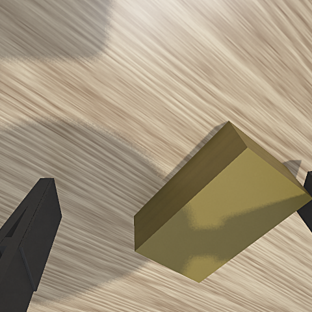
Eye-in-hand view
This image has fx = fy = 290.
Estimate the camera's range to point (263, 81). (Unit: cm) A rough figure will do. Reply in plain English.
Along the camera's viewing axis, point (263, 81) is 9 cm out.
distance camera point (249, 90)
(Unit: cm) A rough figure will do. Reply in plain English.
The camera is separated from point (249, 90) by 9 cm.
Let me know the depth of point (277, 15). (Unit: cm) A rough figure will do. Reply in plain English.
The camera is separated from point (277, 15) by 8 cm.
the camera and the block located at (216, 205) less than 4.4 cm apart?
No
In this picture, how far from the camera is point (301, 244), in cm? A rough figure will do. Reply in plain English.
From the viewpoint of this photo, point (301, 244) is 14 cm away.
Can you tell if point (126, 145) is closer to the camera than point (64, 267)?
Yes
